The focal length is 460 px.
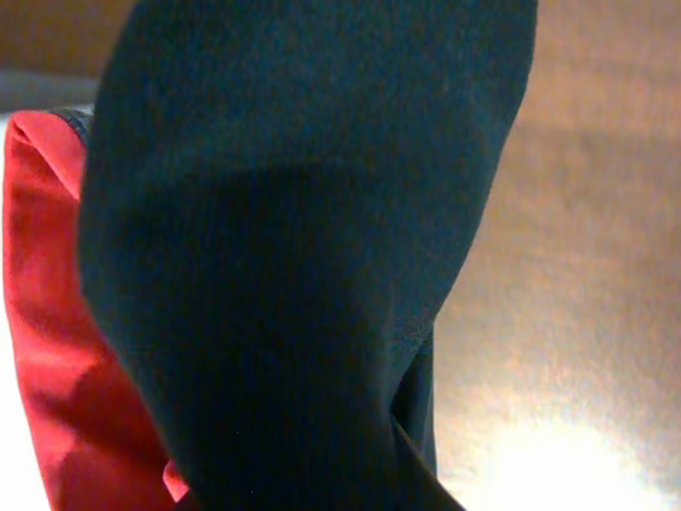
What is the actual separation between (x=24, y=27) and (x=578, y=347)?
16.59 inches

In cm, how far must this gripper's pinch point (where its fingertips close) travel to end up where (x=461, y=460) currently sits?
25.4

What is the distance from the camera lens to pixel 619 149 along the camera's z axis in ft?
1.000

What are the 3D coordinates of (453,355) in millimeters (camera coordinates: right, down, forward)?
(74, 66, 307)

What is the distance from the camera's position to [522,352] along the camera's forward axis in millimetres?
308

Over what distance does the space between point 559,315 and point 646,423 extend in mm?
94

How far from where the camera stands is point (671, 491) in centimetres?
31.4

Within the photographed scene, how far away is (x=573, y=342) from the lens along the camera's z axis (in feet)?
1.014

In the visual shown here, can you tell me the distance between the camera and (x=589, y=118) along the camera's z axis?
0.996 ft

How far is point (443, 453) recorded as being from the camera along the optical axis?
12.21 inches

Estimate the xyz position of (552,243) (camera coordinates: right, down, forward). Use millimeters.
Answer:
(139, -8, 306)

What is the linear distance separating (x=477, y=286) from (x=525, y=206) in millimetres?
61

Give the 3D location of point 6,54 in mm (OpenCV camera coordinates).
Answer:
(-220, -132, 291)

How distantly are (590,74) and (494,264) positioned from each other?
13.8 centimetres

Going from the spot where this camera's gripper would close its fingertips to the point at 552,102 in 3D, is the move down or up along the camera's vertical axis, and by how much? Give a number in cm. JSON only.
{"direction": "up", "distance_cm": 13.3}

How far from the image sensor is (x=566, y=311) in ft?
1.011

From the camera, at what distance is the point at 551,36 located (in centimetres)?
30.1

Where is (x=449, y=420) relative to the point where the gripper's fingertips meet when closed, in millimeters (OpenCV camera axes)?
(77, 76, 214)

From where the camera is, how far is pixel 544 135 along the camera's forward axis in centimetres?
30.3

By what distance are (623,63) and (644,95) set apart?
0.083 ft

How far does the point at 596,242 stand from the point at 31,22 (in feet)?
1.306

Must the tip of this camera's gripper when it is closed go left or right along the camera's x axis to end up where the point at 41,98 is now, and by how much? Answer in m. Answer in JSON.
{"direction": "left", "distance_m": 0.186}
